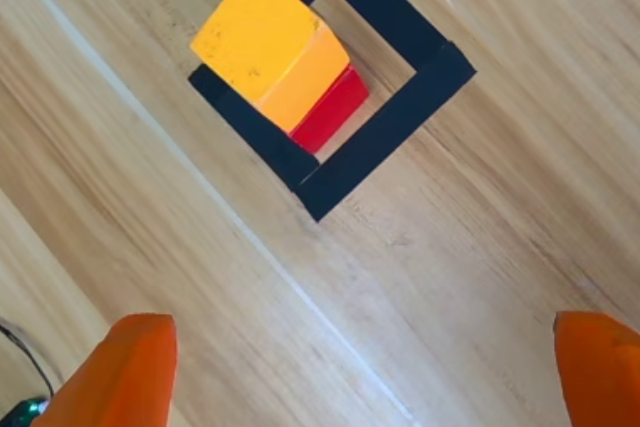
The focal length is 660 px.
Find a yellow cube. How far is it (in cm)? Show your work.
Location: (267, 46)
Endpoints: (220, 5), (324, 93)
Span in pixels = √((324 - 220)² + (93 - 5)²) = 136 px
Real span ≈ 5.2 cm
Depth = focal length × real span / span in pixels = 660 × 5.2 / 136 = 25.2 cm
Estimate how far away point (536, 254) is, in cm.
29.9
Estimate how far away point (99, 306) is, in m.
0.350
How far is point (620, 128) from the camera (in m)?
0.289
